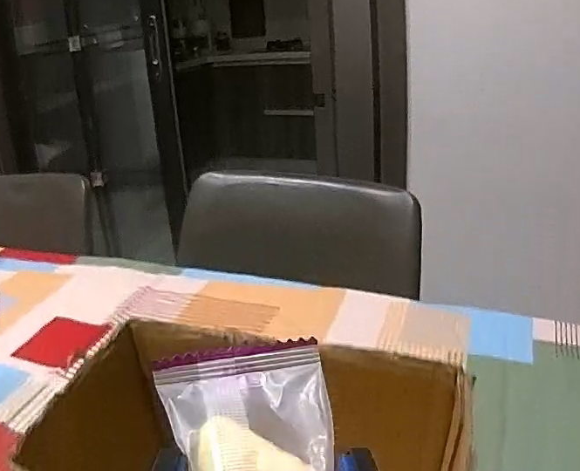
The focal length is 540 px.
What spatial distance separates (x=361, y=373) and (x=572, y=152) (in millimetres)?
1156

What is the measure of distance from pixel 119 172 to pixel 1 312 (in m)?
1.241

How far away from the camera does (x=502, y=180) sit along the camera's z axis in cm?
131.3

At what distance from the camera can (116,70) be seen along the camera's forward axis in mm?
1699

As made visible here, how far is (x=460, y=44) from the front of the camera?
121.6 centimetres

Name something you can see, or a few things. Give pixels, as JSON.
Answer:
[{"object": "glass doors", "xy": [82, 50]}]

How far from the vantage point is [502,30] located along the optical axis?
3.814 ft

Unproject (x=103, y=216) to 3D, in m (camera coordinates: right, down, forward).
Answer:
(-0.700, -0.084, 1.950)

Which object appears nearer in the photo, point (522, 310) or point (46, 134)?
point (522, 310)

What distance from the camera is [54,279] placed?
77.4 cm

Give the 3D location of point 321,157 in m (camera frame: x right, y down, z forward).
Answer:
(0.104, -0.258, 1.762)

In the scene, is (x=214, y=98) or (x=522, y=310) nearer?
(x=522, y=310)

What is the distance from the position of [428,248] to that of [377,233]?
78.5 centimetres

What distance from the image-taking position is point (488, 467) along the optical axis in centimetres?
40.6

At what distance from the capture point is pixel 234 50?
3.769 meters

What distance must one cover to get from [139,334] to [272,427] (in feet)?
0.870

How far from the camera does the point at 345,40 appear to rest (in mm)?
1498

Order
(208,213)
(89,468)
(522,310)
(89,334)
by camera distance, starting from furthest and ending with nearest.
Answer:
(522,310), (208,213), (89,334), (89,468)
